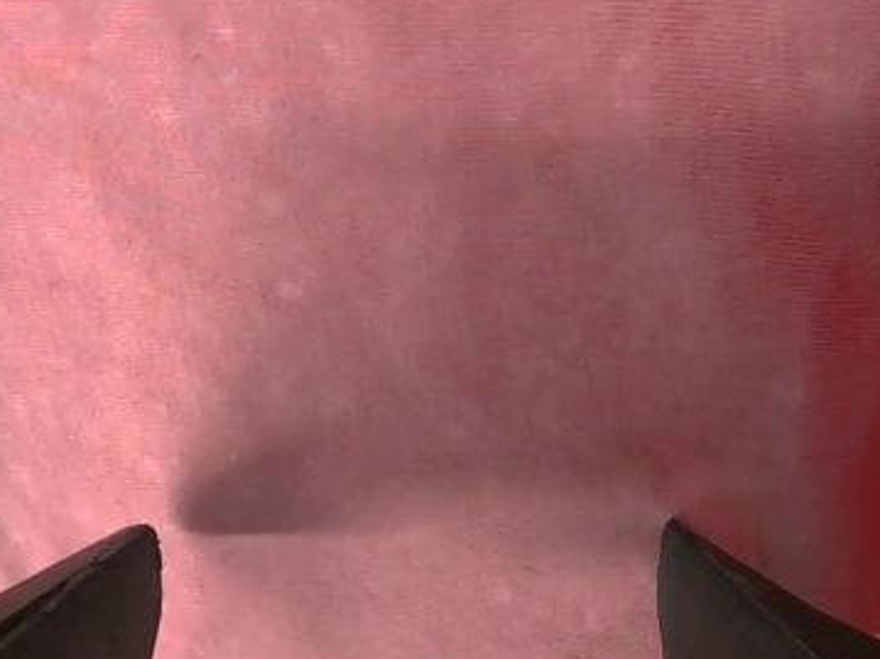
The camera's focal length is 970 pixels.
Right now, the cloth at (388, 226) is 2.0 in from the gripper tips.
